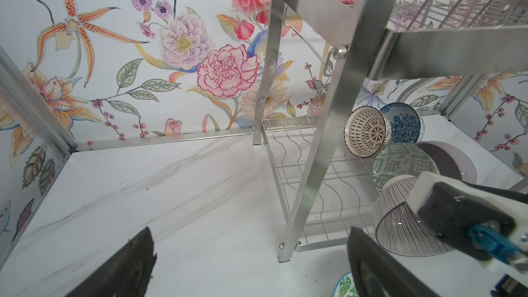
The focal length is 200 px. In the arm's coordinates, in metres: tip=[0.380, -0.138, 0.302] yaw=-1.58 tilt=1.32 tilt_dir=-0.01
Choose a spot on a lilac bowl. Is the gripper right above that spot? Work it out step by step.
Lilac bowl: at (448, 160)
Spot straight below the gripper: below the image
Offset right in the image: about 0.356 m
Offset up in the image: about 0.187 m
Image right, in the arm's axes = (cos(yaw), sin(yaw)) = (cos(-1.58), sin(-1.58)) = (-0.009, -1.000)
Image up, in the arm's axes = (-sin(yaw), cos(yaw)) = (1.000, -0.009)
Move = offset right * image right + offset up * image up = 0.356 * (-0.009, -1.000) + 0.187 * (1.000, -0.009) = (0.184, -0.358) m
New position = tip + move = (0.380, -0.138) + (0.184, -0.358) = (0.564, -0.496) m
Length of the move = sqrt(0.184^2 + (-0.358)^2) = 0.403 m
Lined up (within 0.02 m)? 0.403 >= 0.02, so no
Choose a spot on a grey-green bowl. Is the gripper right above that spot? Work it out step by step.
Grey-green bowl: at (405, 163)
Spot straight below the gripper: below the image
Offset right in the image: about 0.306 m
Offset up in the image: about 0.205 m
Image right, in the arm's axes = (cos(yaw), sin(yaw)) = (cos(-1.58), sin(-1.58)) = (-0.009, -1.000)
Image up, in the arm's axes = (-sin(yaw), cos(yaw)) = (1.000, -0.009)
Move = offset right * image right + offset up * image up = 0.306 * (-0.009, -1.000) + 0.205 * (1.000, -0.009) = (0.202, -0.308) m
New position = tip + move = (0.380, -0.138) + (0.202, -0.308) = (0.582, -0.446) m
Length of the move = sqrt(0.202^2 + (-0.308)^2) = 0.368 m
Lined up (within 0.02 m)? 0.368 >= 0.02, so no
